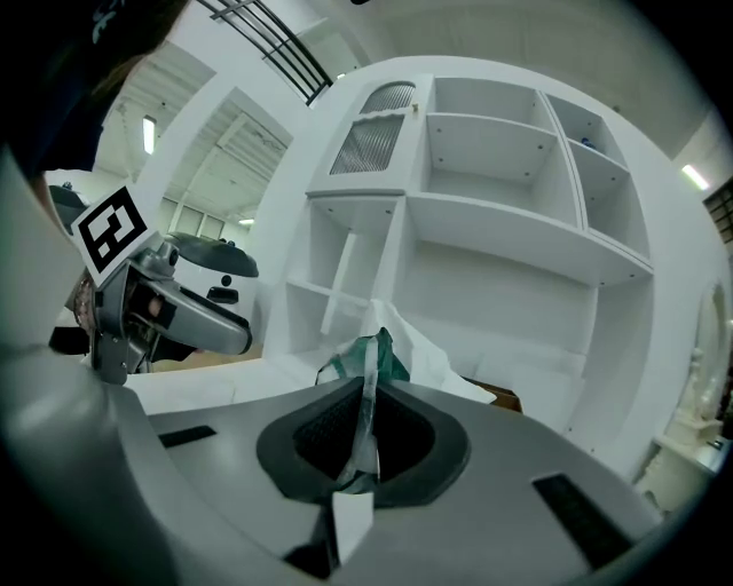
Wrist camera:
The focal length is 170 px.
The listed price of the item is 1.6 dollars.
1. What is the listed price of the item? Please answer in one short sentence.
The listed price of the item is 1.6 dollars.
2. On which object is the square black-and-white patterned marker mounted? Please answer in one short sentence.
The marker is mounted on the grey gripper device at the left.
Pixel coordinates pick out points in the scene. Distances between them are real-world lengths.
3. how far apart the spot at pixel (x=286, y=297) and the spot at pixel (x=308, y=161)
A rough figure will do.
46 in.
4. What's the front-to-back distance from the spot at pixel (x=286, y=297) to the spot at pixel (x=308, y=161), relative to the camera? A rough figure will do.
24 in.
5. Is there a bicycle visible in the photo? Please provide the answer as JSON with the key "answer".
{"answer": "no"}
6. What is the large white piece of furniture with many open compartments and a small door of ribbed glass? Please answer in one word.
Cabinet
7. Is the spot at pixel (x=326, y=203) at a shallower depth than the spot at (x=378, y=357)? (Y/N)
N.
